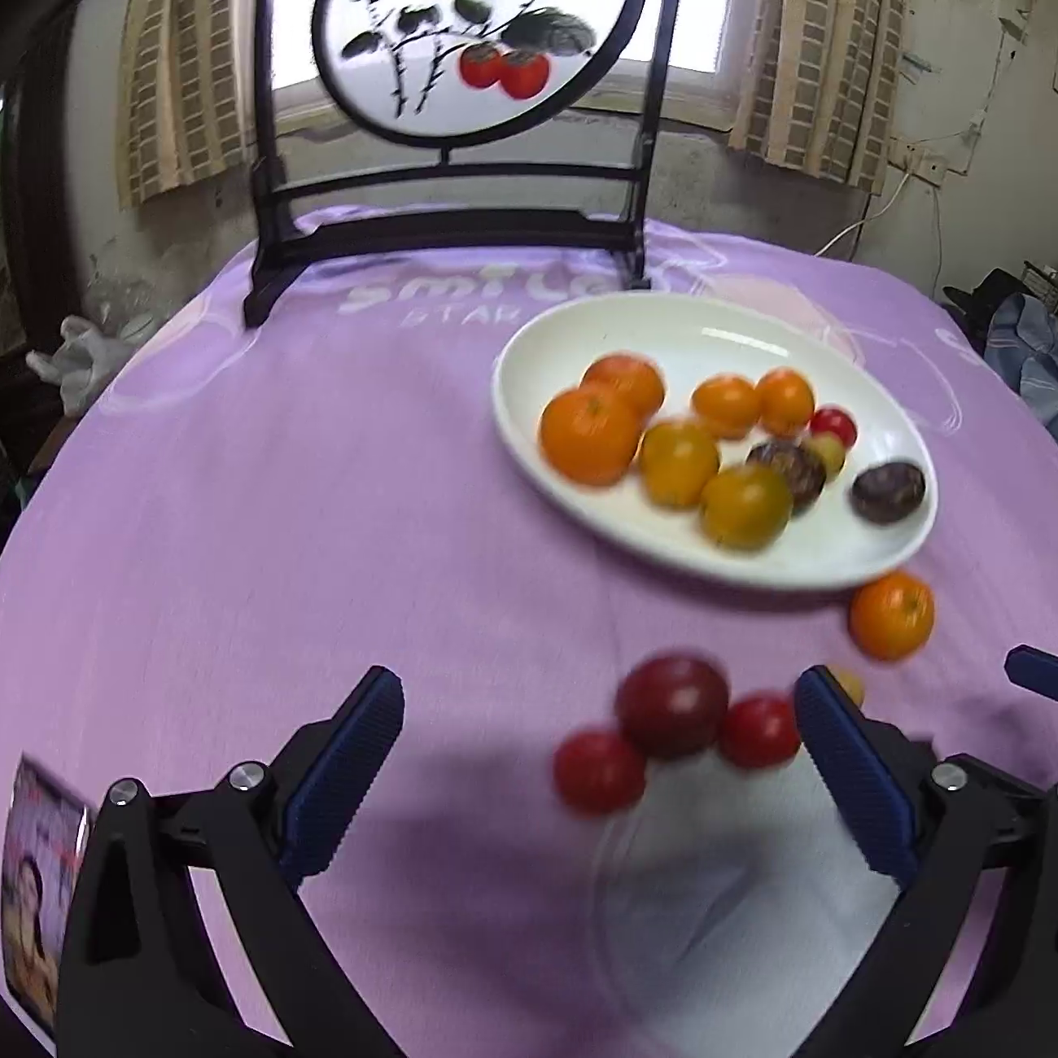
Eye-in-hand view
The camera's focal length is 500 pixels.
- the dark red fruit seen at (672, 704) grip opening: 1.5in.
- measured depth of the white oval plate seen at (797, 349): 13.0in.
